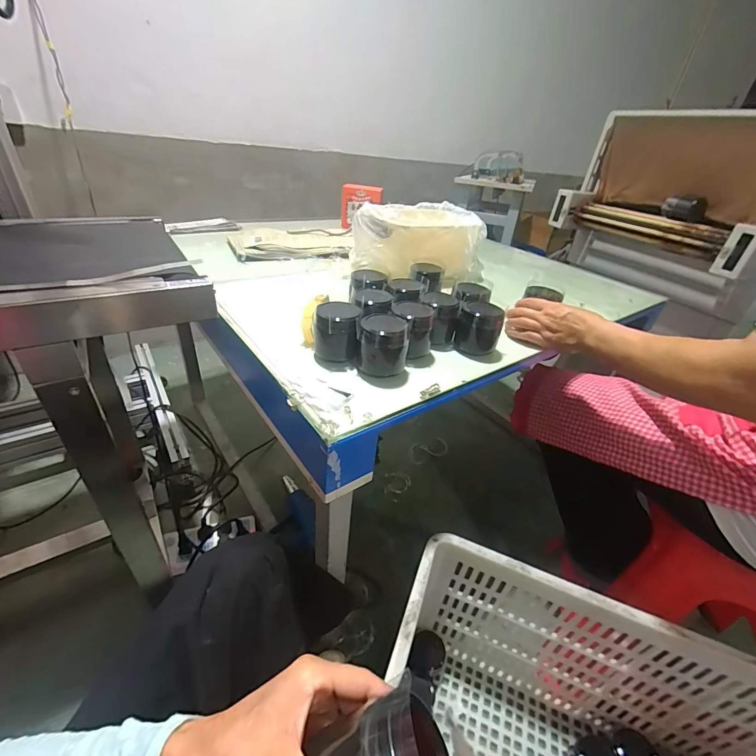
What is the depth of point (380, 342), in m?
0.470
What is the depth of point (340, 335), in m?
0.487
